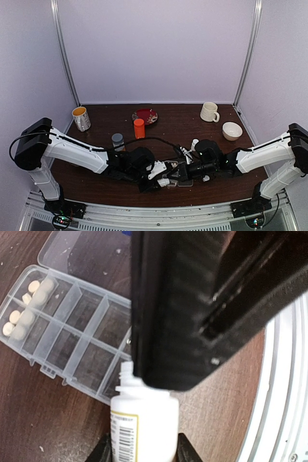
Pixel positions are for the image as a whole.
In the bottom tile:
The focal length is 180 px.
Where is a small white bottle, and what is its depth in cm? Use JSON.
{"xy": [142, 429], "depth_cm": 6.7}
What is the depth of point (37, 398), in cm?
11.6
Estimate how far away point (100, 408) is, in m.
0.119
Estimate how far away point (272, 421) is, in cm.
12.7
